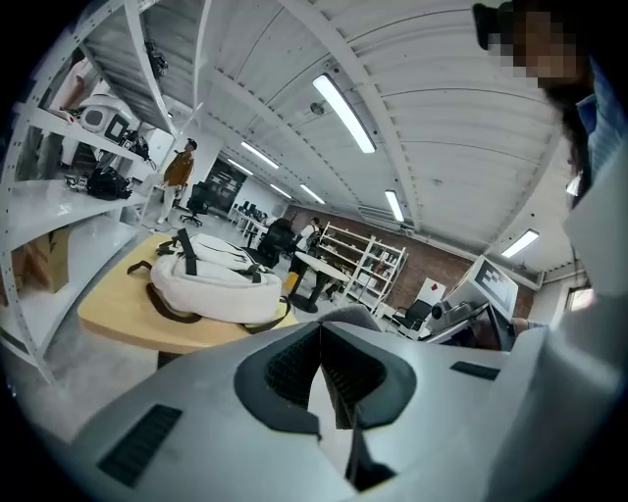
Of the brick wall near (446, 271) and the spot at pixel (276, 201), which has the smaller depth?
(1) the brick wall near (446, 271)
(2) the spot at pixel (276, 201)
1
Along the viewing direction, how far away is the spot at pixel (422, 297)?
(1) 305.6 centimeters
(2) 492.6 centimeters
1
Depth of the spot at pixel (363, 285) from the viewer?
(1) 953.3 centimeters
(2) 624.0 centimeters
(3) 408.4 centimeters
3
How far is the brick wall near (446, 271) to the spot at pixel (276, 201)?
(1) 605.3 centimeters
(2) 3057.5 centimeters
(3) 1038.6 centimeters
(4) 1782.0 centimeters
1
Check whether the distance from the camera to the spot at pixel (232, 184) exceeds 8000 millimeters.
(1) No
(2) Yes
1
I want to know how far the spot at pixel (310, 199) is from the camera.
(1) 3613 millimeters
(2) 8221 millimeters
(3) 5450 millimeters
3
